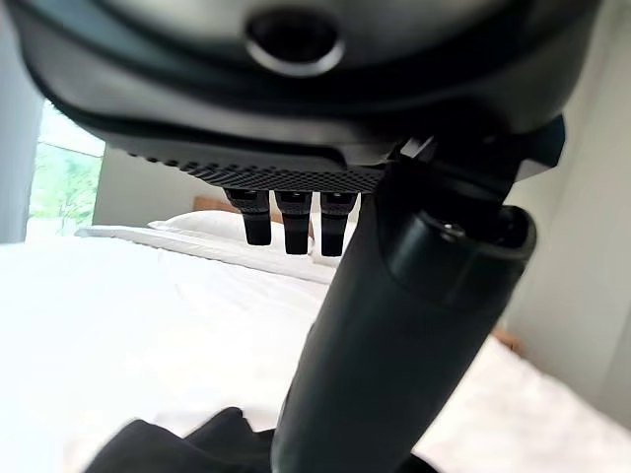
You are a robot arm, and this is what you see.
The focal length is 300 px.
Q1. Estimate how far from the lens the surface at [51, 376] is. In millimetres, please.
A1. 313 millimetres

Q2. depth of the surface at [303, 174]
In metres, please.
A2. 0.076 metres

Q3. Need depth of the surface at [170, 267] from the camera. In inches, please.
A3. 29.7 inches

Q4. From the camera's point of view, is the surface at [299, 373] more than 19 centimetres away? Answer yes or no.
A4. no

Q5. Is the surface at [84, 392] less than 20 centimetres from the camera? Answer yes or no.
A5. no

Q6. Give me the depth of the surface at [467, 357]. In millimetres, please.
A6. 67 millimetres

